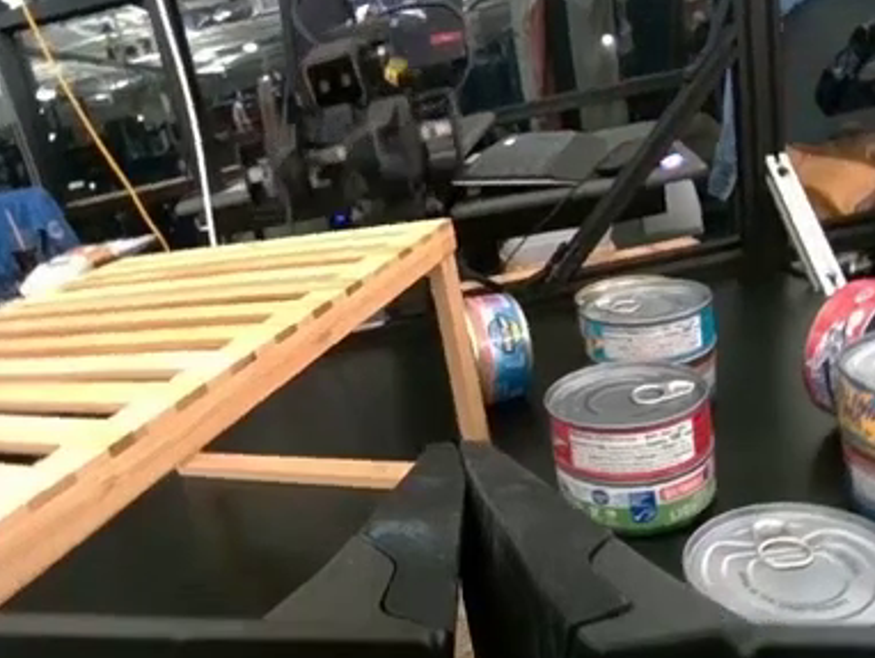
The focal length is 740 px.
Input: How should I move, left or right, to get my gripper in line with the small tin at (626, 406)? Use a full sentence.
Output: Relative to the gripper, the small tin at (626, 406) is on the right.
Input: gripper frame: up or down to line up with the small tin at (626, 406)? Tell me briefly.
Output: You'd move down.
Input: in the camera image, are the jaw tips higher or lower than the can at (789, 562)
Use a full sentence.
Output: The jaw tips are higher in the camera image.
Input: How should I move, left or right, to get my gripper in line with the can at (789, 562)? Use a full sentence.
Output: Relative to the gripper, the can at (789, 562) is on the right.
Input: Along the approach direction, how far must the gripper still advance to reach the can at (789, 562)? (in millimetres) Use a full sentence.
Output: For the fingertips to be even with the can at (789, 562), the arm must advance 152 mm.
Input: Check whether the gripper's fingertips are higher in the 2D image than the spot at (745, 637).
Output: Yes.
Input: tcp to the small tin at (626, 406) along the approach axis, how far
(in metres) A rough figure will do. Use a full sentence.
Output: Depth-wise, along the approach, the small tin at (626, 406) lies in front of the fingers by 0.26 m.
